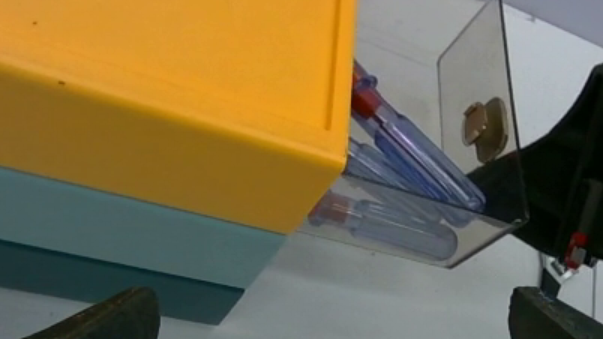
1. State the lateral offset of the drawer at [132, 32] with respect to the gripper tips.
7.8 cm left.
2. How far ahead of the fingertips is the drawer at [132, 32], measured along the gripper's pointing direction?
11.6 cm.
